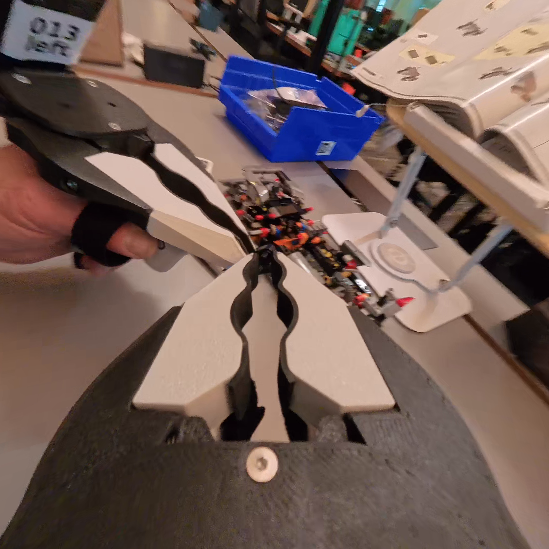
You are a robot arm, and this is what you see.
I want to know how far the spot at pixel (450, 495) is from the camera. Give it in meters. Maybe 0.049 meters.
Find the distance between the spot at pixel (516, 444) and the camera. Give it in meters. Close to 0.278 meters.
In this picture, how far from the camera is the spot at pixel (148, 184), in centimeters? 14.0 centimeters.
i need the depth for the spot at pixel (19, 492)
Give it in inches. It's 5.6 inches away.
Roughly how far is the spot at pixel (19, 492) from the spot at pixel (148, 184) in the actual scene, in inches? Around 7.4 inches, point to point.
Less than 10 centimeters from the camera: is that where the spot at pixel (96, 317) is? no
